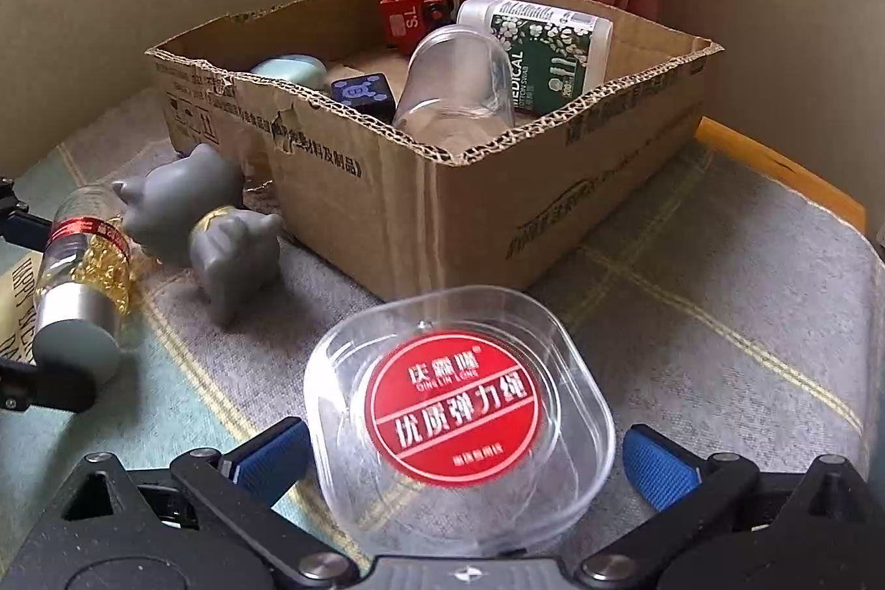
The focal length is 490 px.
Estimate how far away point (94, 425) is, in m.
0.145
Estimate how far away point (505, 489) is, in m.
0.103
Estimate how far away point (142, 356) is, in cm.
16.8
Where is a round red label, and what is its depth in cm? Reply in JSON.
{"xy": [457, 420], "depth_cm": 11.4}
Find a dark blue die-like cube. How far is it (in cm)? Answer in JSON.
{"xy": [362, 93], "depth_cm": 21.5}
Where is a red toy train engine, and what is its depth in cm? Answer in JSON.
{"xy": [413, 15], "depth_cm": 29.8}
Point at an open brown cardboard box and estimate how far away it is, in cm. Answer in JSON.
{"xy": [484, 206], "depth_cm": 12.9}
